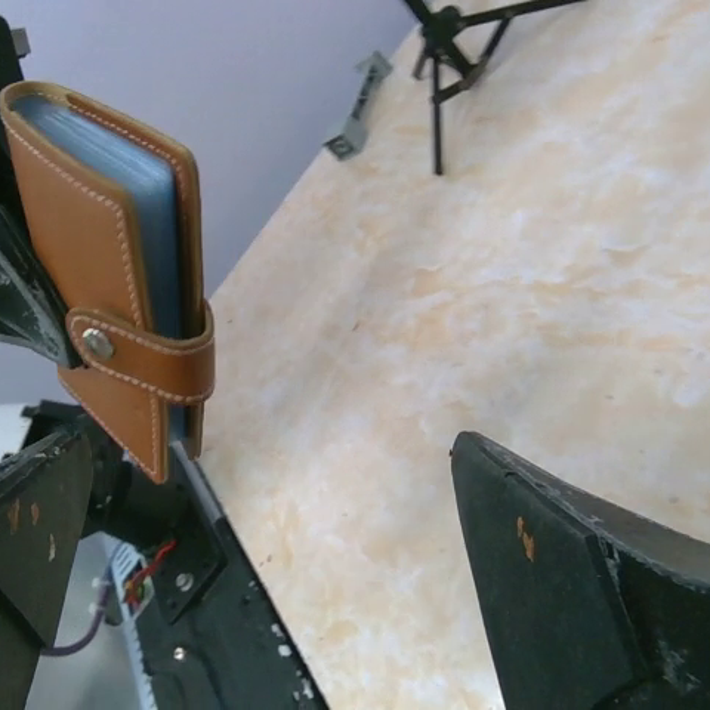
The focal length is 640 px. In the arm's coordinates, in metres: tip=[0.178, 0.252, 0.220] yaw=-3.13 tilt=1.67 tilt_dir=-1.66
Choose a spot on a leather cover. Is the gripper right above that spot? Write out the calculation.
Leather cover: at (154, 376)
Spot straight below the gripper: (641, 695)
Error right in the picture ≈ -0.024 m
Error up in the picture ≈ 0.027 m
Picture right, in the arm's axes = (cos(yaw), sin(yaw)) = (cos(-3.13), sin(-3.13)) = (-1.000, -0.012)
Picture up, in the arm's axes = (-sin(yaw), cos(yaw)) = (0.012, -1.000)
Move = error right × picture right + error up × picture up = -0.024 × (-1.000, -0.012) + 0.027 × (0.012, -1.000) = (0.024, -0.027) m
Goal = tip + move = (0.178, 0.252) + (0.024, -0.027) = (0.202, 0.225) m
Distance to move = √(0.024² + (-0.027)²) = 0.036 m
Lined up (within 0.02 m)? 0.036 ≥ 0.02, so no
